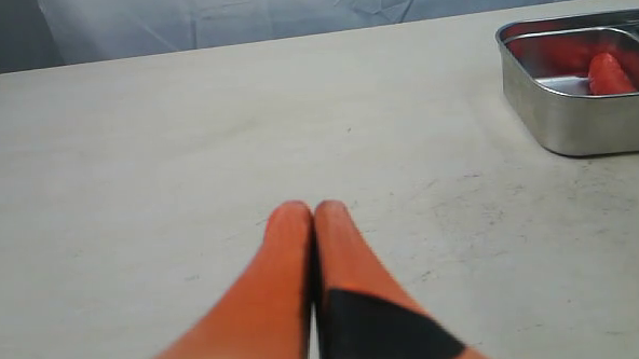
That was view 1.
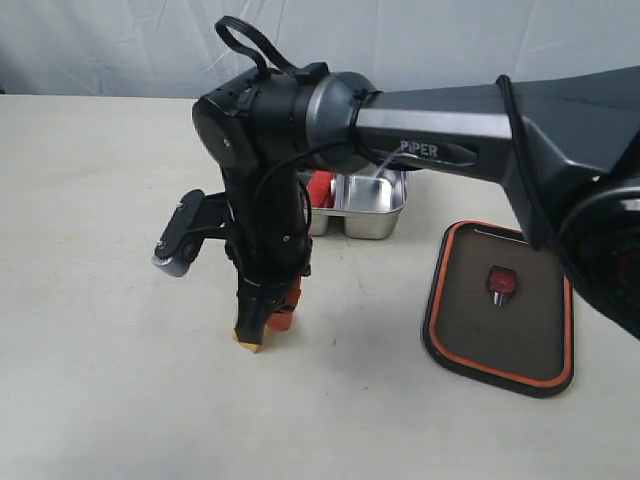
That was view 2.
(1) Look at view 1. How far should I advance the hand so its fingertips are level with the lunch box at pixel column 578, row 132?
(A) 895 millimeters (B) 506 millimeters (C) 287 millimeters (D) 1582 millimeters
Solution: C
